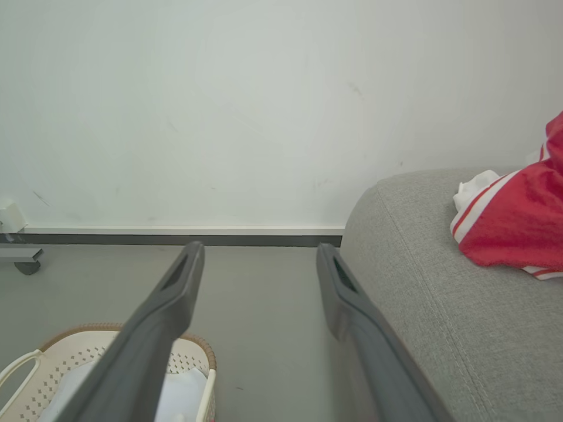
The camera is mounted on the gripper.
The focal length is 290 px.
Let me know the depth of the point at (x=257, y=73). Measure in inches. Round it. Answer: 25 in
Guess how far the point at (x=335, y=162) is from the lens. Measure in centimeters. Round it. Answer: 73 cm
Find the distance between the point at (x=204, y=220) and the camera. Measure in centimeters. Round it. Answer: 84 cm
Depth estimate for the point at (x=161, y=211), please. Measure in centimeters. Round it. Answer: 83 cm
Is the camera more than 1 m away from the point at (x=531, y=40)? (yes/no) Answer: No
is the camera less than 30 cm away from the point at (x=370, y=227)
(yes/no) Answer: No
